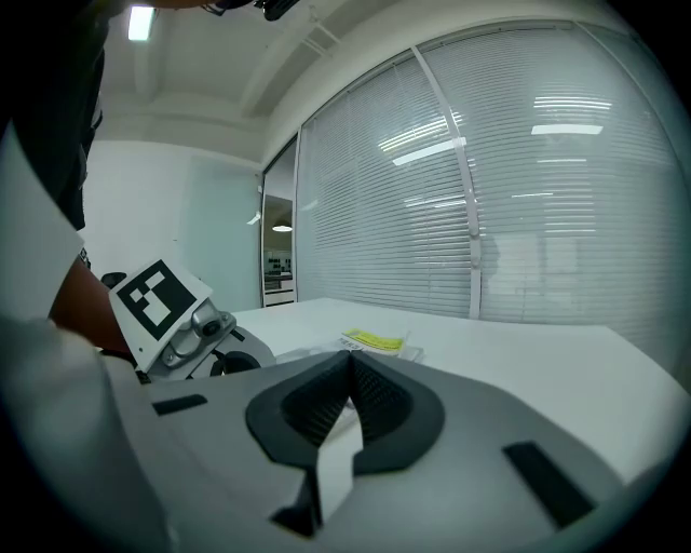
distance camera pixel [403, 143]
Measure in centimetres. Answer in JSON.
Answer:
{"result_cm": 59.3}
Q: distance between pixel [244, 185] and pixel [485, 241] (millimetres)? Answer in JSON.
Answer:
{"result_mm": 2241}
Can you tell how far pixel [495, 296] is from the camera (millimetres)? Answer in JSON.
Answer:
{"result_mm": 410}
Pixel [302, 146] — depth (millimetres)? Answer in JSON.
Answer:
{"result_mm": 1120}
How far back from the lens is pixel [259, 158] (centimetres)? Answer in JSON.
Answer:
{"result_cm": 169.5}
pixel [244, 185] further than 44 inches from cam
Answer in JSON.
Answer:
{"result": true}
